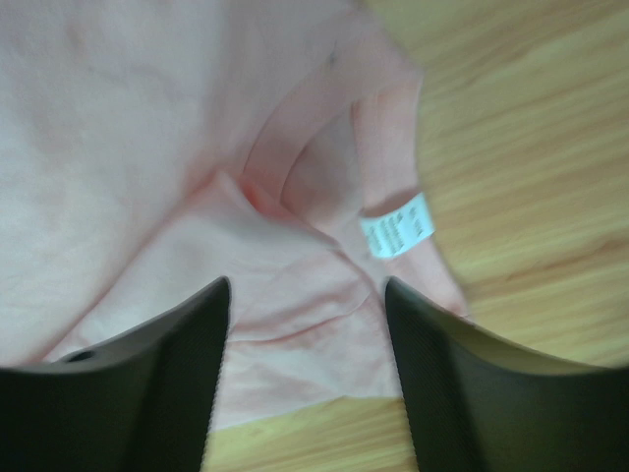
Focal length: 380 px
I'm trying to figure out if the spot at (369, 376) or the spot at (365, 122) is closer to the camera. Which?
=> The spot at (365, 122).
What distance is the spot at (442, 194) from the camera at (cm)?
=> 18.8cm.
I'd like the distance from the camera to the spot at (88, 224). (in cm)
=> 18.7cm.
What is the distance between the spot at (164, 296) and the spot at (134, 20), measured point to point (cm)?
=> 13.7cm.
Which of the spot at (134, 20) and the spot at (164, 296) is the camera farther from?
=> The spot at (164, 296).
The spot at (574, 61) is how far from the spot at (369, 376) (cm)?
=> 21.1cm.
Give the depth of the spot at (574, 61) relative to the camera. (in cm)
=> 15.8cm.
